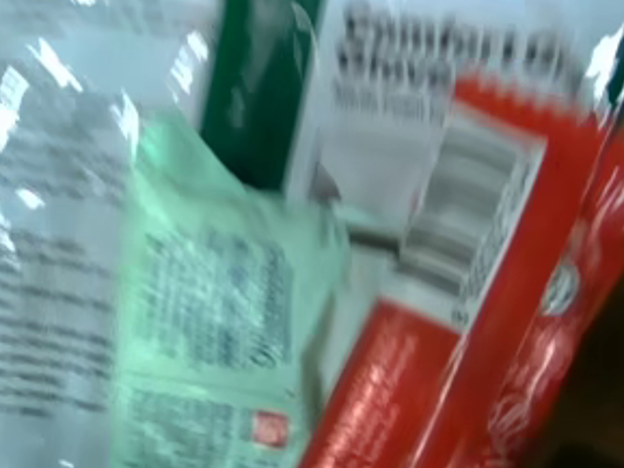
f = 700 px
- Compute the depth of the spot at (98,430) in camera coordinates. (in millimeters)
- About 137 millimeters
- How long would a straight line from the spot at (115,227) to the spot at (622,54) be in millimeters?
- About 107 millimeters
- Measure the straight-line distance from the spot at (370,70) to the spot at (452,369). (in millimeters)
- About 64 millimeters
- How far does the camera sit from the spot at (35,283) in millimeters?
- About 133 millimeters
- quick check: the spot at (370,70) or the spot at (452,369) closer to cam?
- The spot at (452,369)
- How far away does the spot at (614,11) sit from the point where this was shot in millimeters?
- About 151 millimeters
